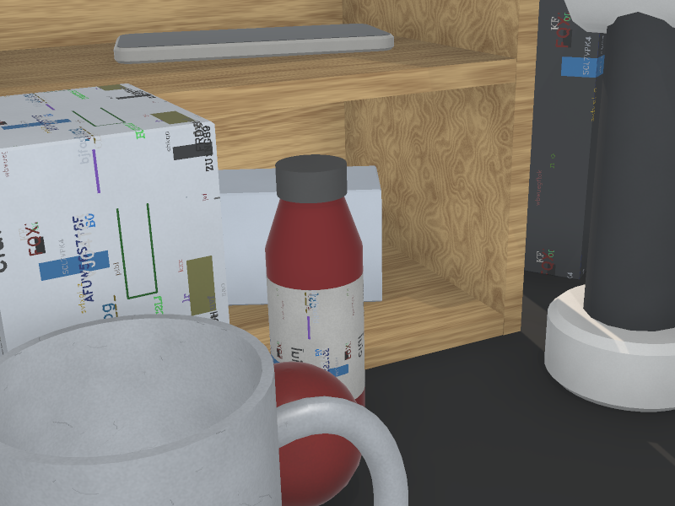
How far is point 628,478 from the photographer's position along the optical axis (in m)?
0.348

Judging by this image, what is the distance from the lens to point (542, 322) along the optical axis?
487 millimetres

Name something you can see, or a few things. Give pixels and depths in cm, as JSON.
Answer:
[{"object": "bottle", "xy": [316, 271], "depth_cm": 35.3}]

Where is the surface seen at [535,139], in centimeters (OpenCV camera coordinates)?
(12.3, -7.0, 52.8)

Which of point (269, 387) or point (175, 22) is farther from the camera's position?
point (175, 22)

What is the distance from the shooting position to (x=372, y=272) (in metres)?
0.484

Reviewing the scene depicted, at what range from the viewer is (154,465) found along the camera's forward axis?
0.181 meters

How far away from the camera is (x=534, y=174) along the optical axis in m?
0.536

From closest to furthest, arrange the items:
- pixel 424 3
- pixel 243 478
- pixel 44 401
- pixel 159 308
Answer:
pixel 243 478, pixel 44 401, pixel 159 308, pixel 424 3

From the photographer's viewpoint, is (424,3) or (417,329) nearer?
(417,329)

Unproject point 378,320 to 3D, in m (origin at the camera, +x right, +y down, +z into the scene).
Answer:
(0.022, 0.037, 0.468)

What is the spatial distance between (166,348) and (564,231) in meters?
0.350

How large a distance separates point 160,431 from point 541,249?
1.145 ft

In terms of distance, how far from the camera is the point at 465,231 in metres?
0.491

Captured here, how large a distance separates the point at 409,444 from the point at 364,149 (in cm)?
26.5

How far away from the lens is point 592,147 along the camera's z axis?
519 mm

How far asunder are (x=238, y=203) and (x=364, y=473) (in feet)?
0.581

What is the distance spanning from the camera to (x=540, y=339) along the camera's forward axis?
46.7 centimetres
